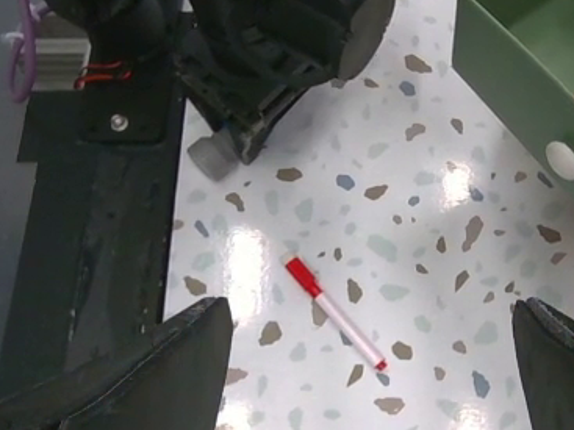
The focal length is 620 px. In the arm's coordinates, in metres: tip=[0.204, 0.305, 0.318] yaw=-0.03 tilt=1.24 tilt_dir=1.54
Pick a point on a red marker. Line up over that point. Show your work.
Red marker: at (297, 269)
Where the gripper would land: (368, 418)
Error right in the picture: about -0.052 m
Error up in the picture: about 0.103 m
Picture right, in the arm's axes = (cos(yaw), sin(yaw)) = (cos(-0.03), sin(-0.03)) = (1.000, -0.030)
Picture up, in the arm's axes = (-sin(yaw), cos(yaw)) = (0.030, 1.000)
Move = error right * picture right + error up * picture up = -0.052 * (1.000, -0.030) + 0.103 * (0.030, 1.000) = (-0.049, 0.105) m
Target = tip + move = (0.204, 0.305) + (-0.049, 0.105) = (0.155, 0.410) m
Length of the move = sqrt((-0.049)^2 + 0.105^2) = 0.116 m
Lined up already (within 0.02 m)? 0.116 >= 0.02, so no
